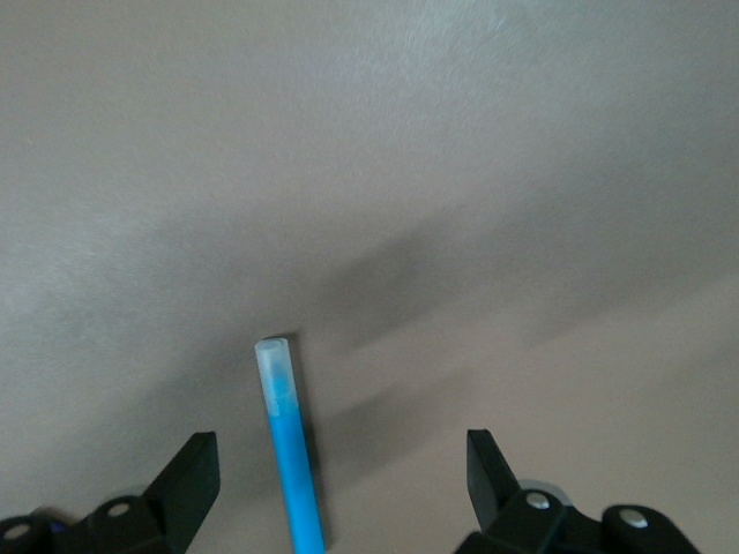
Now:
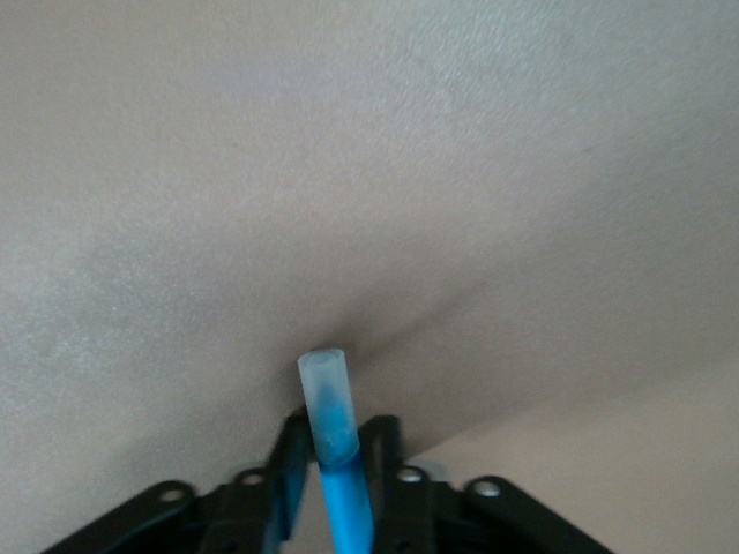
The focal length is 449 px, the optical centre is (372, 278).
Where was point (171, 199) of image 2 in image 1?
[165, 233]
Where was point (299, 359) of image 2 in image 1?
[257, 344]
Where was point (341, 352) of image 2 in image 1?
[285, 340]
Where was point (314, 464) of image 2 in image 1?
[265, 418]
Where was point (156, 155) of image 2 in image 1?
[155, 203]
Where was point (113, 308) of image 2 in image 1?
[124, 306]
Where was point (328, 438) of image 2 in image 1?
[272, 399]
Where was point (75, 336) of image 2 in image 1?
[97, 325]
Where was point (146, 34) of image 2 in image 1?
[149, 123]
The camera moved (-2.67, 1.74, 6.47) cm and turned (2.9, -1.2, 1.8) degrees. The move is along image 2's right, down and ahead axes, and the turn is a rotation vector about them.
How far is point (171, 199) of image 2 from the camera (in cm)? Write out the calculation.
Same point in image 1: (165, 233)
Lens distortion: small
With the camera's turn undone = (165, 233) rotated by (-2.9, 1.2, -1.8) degrees = (176, 262)
Disparity in y = 262 - 199 = 63 px
Pixels from centre = 262 - 278 = -16 px
Depth = (focal length * move down - pixels from centre * move ahead) / disparity = (449 * 1.74 - (-16) * 6.47) / 63 = (781.26 - (-103.52)) / 63 = 884.78 / 63 = 14.0 cm
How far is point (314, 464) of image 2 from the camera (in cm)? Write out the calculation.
Same point in image 1: (265, 418)
Lens distortion: small
With the camera's turn undone = (265, 418) rotated by (-2.9, 1.2, -1.8) degrees = (278, 446)
Disparity in x = 278 - 314 = -36 px
Pixels from centre = 278 - 372 = -94 px
Depth = (focal length * move right - pixels from centre * move ahead) / disparity = (449 * (-2.67) - (-94) * 6.47) / (-36) = (-1198.83 - (-608.18)) / (-36) = -590.65 / (-36) = 16.4 cm
